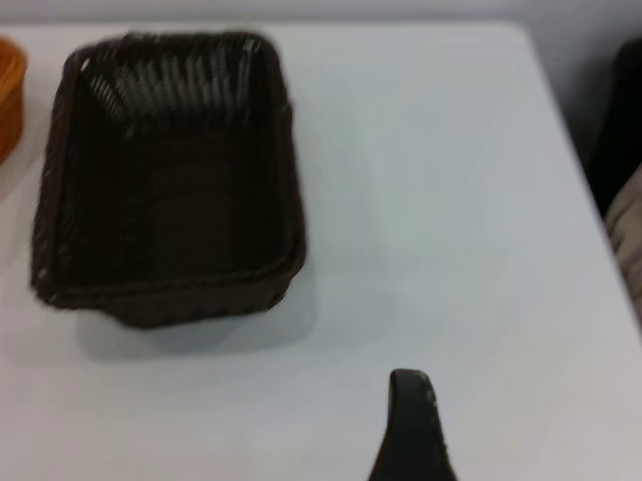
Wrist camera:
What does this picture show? A dark, empty basket sits on a white table beside part of an orange object, with a black gripper finger at the bottom edge and dark and beige items at the right.
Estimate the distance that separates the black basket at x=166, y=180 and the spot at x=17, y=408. Close to 23.2 cm.
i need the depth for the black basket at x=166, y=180 Depth: 57.7 cm.
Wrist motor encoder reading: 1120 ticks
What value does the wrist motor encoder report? It reports 1120 ticks.
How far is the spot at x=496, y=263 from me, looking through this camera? The camera is 53.9 cm from the spot at x=496, y=263.
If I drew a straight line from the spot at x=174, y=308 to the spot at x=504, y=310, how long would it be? 27.0 cm or so.
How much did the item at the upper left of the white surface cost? The photo can't tell us its price.
